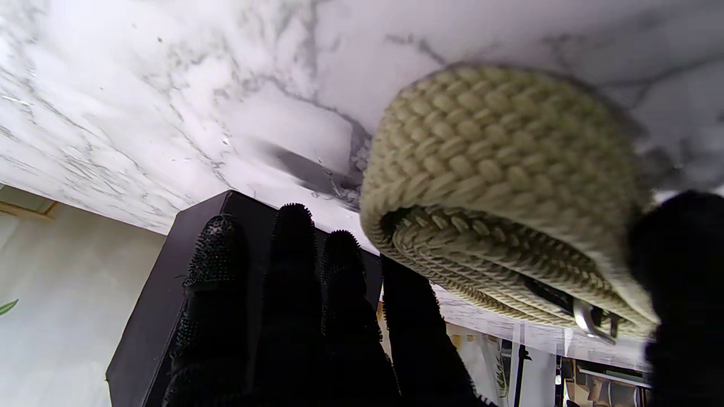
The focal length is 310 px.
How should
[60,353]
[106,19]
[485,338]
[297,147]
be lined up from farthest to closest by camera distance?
[485,338] → [60,353] → [297,147] → [106,19]

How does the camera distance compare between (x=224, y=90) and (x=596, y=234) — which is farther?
(x=224, y=90)

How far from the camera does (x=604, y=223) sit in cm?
5.6

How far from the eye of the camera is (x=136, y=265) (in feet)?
1.811

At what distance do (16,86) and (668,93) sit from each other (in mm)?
218

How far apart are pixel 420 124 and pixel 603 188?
1.43 inches

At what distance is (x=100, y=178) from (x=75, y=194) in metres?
0.130

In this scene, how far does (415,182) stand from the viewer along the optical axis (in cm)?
6.0

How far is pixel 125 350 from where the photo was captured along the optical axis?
22.1cm

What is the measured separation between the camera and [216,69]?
3.46 inches

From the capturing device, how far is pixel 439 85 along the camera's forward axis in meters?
0.066

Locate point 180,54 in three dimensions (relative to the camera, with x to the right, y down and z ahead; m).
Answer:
(-0.049, -0.043, 0.086)

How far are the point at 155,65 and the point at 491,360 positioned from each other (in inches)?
60.23

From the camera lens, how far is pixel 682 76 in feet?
0.187

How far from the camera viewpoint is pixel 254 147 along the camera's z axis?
0.128m

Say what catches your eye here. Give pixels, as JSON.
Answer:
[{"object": "small metal buckle", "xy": [585, 319]}]

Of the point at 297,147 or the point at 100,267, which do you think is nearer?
the point at 297,147

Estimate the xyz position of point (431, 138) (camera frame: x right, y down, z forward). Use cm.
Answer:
(1.6, -1.4, 6.2)
